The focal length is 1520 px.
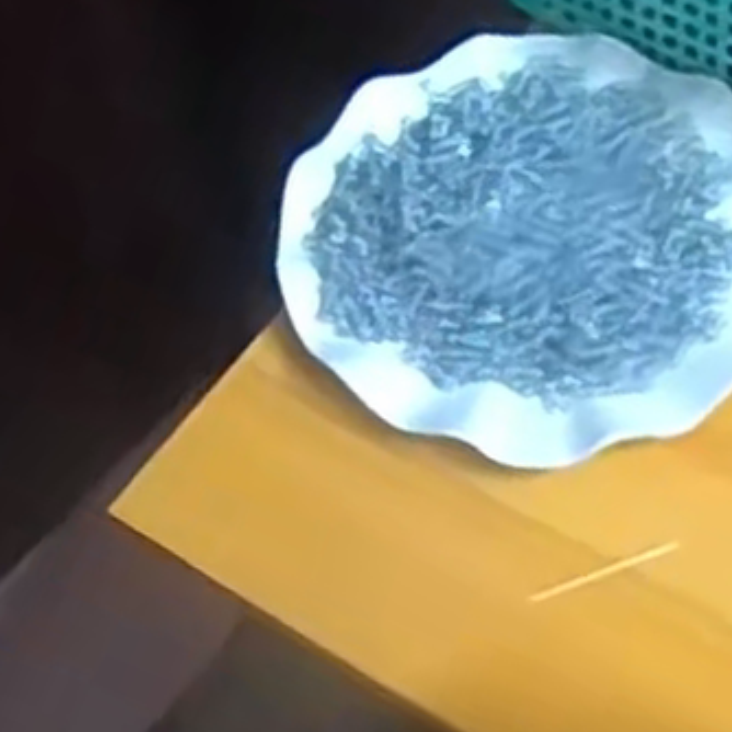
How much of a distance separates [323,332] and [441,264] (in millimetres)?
48

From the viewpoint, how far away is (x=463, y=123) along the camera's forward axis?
57.4 centimetres

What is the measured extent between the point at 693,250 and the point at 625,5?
0.342 feet

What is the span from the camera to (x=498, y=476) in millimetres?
500

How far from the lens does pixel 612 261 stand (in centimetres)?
53.4

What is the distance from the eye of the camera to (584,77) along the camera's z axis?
0.588m

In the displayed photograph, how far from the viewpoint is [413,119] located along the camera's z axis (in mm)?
584

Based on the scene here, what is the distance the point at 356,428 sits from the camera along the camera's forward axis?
0.519 metres

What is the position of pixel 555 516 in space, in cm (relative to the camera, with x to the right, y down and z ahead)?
(6.1, 4.9, 49.2)

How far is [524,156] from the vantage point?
56.5cm

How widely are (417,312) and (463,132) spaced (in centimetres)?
8.2

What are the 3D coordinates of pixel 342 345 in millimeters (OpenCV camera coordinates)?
(-8, -7, 528)

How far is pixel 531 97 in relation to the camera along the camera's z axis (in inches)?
22.97

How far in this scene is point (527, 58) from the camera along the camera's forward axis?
0.595 meters

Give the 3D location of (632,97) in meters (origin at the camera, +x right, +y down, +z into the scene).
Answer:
(0.101, -0.102, 0.580)

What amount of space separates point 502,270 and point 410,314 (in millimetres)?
35
